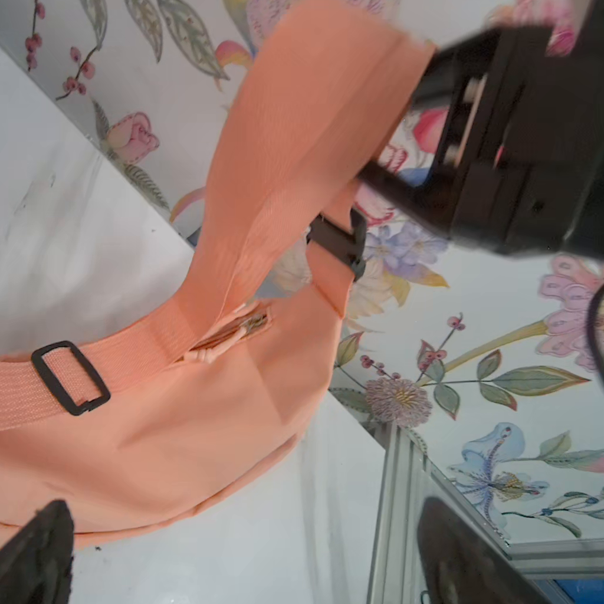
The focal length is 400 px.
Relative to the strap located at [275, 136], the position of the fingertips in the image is lower.
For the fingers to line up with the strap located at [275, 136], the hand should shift 11 mm right.
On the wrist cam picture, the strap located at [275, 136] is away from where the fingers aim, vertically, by 70 mm up.
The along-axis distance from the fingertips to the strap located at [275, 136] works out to 113 mm.
